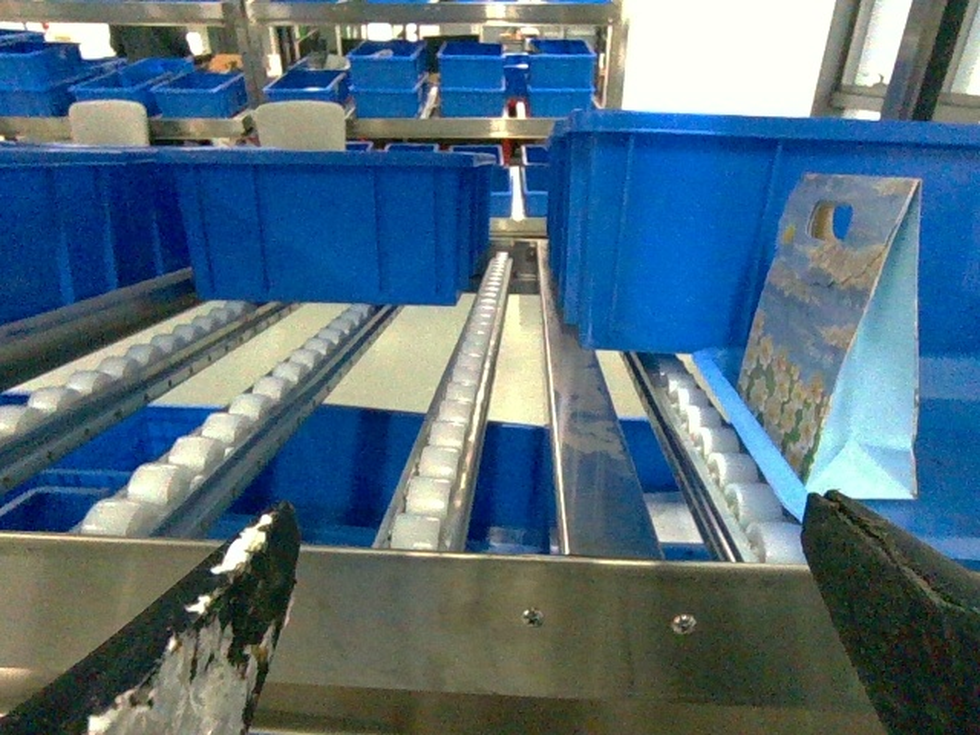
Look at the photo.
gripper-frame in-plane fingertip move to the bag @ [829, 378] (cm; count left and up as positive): (-14.9, -8.0)
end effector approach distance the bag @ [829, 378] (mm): 181
